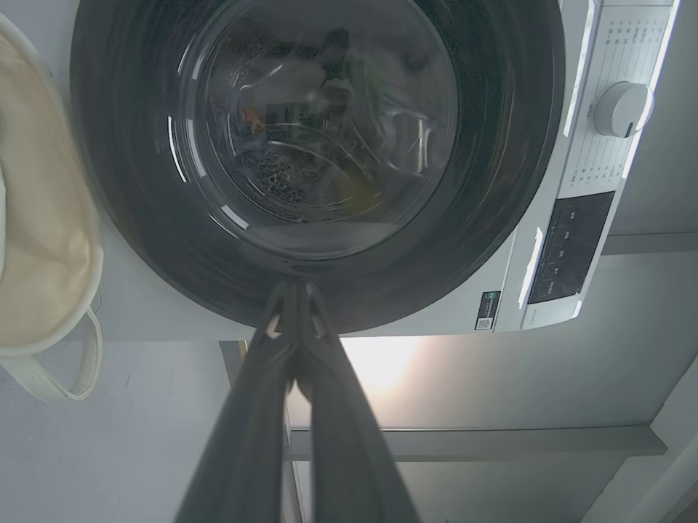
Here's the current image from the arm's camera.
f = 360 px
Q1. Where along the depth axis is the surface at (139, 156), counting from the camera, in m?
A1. Around 0.37 m.

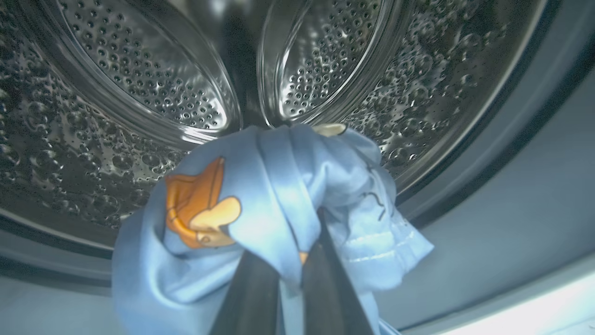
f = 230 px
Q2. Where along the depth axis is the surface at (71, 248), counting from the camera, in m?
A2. Around 0.17 m.

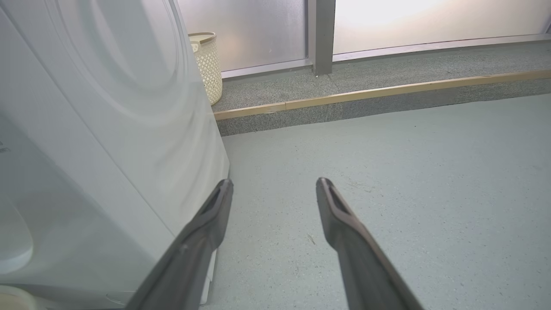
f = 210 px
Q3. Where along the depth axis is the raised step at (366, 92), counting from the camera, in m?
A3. Around 0.89 m.

